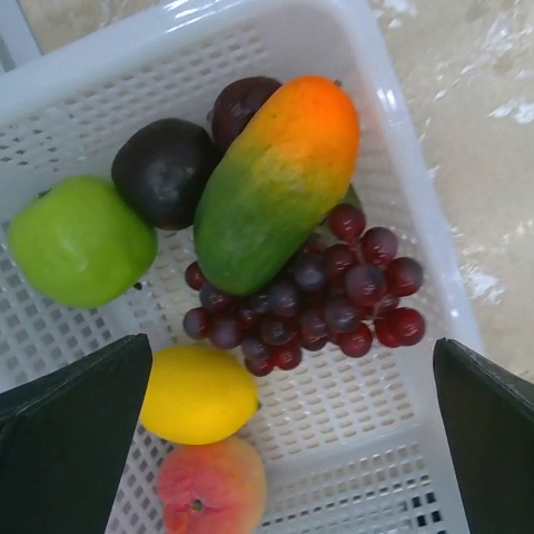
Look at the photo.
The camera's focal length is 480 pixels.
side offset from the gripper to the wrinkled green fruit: 12 centimetres to the left
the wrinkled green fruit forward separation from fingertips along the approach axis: 11 centimetres
